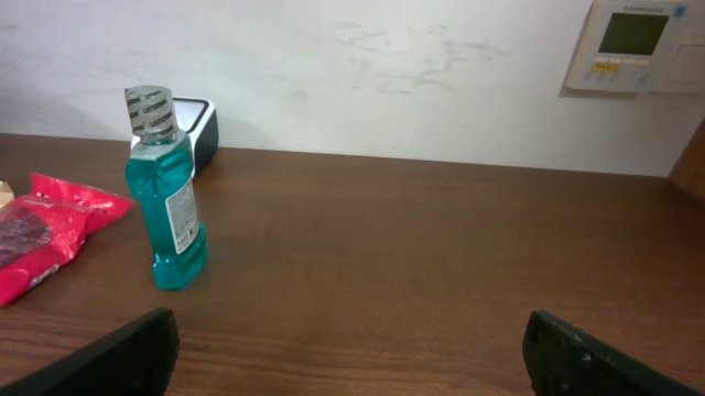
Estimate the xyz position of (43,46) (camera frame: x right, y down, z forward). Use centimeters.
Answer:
(-48.2, -23.7, 55.9)

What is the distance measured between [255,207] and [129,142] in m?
0.329

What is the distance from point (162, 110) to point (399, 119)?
0.409 metres

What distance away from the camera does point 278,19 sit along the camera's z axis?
534 mm

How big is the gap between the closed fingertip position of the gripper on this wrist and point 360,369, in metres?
0.201

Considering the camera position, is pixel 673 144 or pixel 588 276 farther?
pixel 673 144

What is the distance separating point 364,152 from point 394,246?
0.876 ft

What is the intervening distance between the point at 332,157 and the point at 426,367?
411 mm

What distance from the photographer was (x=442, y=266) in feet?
1.259

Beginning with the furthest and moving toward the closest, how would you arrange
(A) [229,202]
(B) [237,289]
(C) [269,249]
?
1. (A) [229,202]
2. (C) [269,249]
3. (B) [237,289]

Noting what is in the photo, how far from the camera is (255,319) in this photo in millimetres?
306

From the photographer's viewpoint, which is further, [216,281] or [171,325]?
[216,281]

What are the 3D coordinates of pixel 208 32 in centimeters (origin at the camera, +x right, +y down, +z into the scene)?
(-21.5, -25.2, 54.4)

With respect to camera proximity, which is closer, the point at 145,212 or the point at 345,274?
the point at 145,212

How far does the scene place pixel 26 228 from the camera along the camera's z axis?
0.341 m

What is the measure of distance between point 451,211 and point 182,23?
0.487 metres

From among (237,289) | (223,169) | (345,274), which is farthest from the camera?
(223,169)

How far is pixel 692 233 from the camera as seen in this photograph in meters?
0.478

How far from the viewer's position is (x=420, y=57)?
1.821ft

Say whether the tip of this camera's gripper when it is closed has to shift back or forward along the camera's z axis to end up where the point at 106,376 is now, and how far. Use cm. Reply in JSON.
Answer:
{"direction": "back", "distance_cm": 2.7}

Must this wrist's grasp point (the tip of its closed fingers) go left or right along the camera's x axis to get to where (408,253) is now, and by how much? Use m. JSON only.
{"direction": "right", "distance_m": 0.066}

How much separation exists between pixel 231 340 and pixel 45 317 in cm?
15.9

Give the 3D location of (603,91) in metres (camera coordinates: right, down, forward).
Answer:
(0.412, -0.170, 0.575)

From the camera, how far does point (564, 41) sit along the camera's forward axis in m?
0.539

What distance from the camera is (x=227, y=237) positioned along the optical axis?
0.406 metres

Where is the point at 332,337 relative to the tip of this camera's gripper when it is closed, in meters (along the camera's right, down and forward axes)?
(-0.014, 0.081, 0.200)

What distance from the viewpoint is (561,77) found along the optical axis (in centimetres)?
56.4
